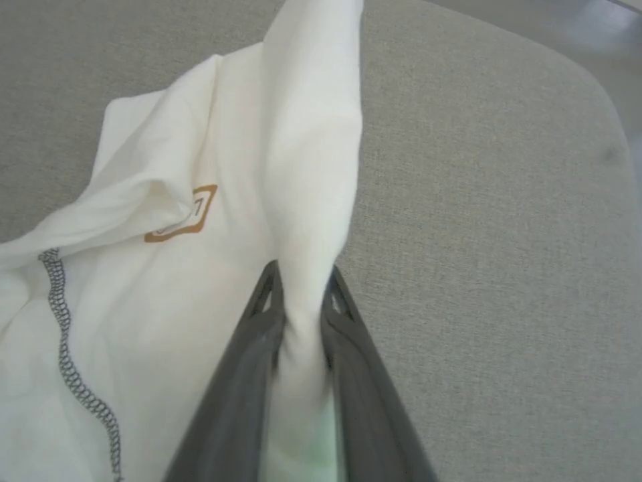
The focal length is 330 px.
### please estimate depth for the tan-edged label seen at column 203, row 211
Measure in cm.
13.7 cm

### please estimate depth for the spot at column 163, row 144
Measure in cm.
12.8 cm

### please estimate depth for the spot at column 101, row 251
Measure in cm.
13.7 cm

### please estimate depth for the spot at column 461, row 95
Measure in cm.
25.4 cm

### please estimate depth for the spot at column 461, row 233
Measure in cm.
21.9 cm

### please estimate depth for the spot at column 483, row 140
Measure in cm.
24.6 cm

